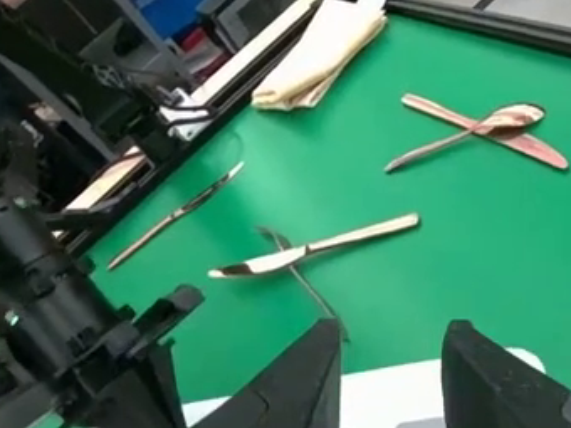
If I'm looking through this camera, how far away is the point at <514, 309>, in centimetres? 37.6 cm
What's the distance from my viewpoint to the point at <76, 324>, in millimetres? 334 mm
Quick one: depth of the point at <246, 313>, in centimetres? 53.8 cm
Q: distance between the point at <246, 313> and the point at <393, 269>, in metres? 0.159 m
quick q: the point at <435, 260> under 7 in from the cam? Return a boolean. false
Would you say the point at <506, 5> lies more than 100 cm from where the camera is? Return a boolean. true
